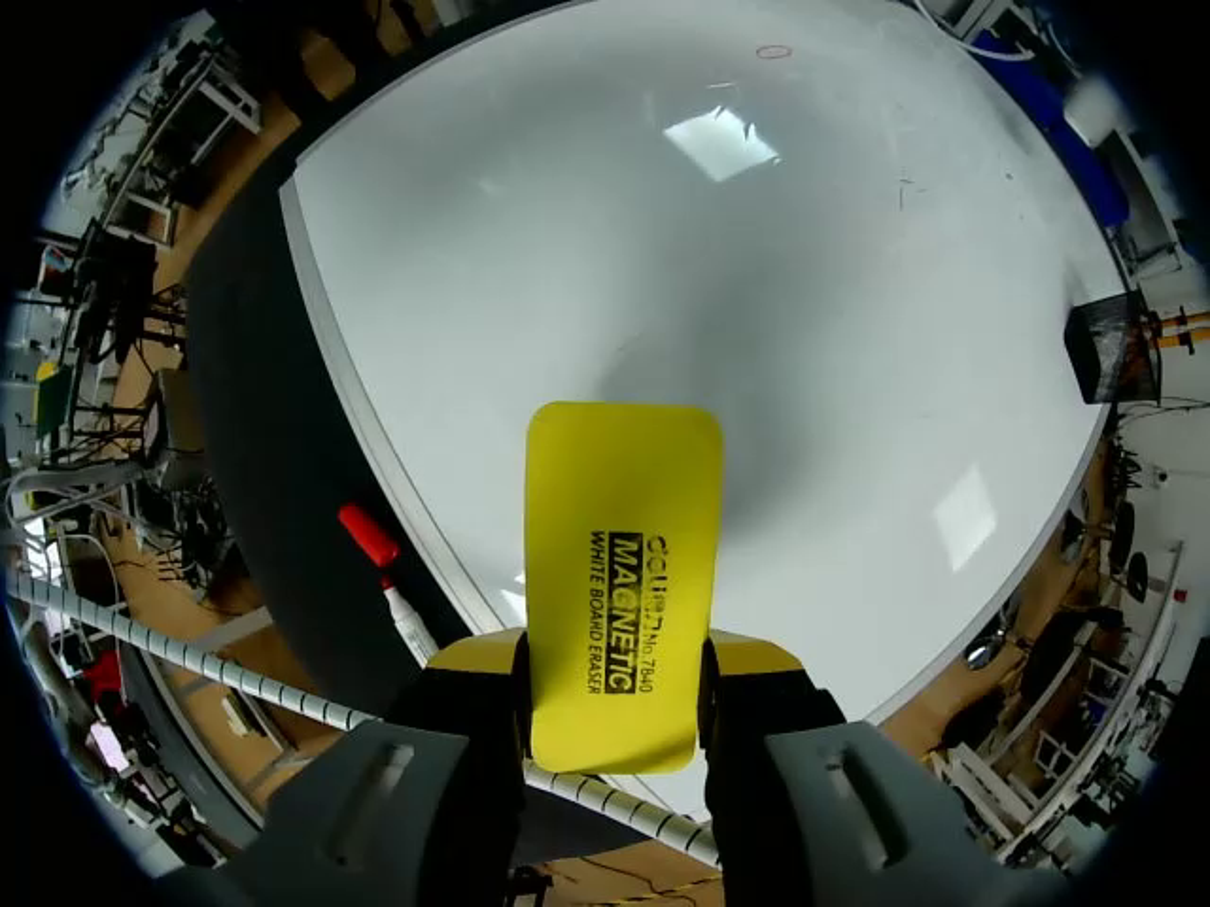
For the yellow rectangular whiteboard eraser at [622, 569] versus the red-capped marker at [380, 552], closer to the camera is the yellow rectangular whiteboard eraser.
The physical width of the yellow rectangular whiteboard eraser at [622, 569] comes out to 4 cm.
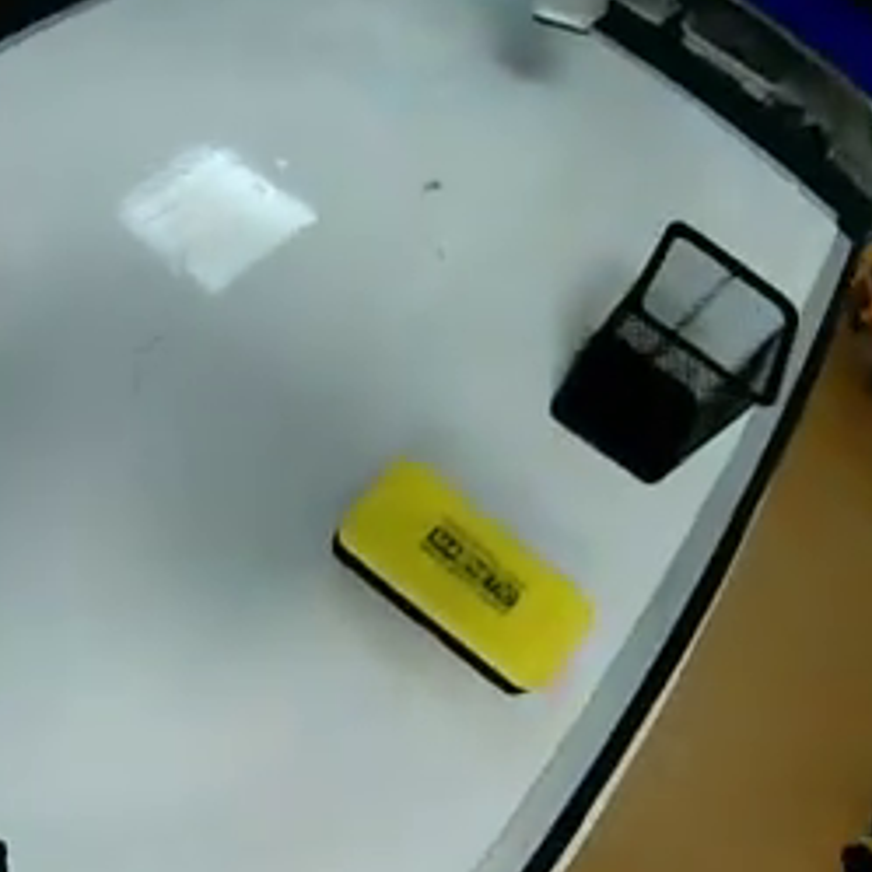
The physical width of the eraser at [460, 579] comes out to 5 cm.
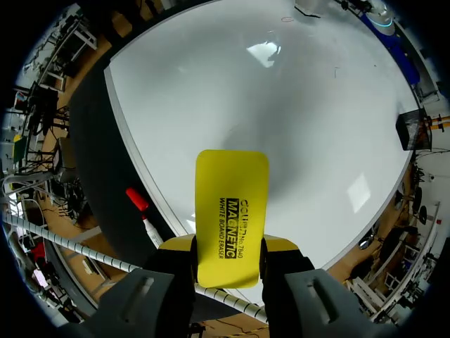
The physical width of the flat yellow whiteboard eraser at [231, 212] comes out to 5 cm.
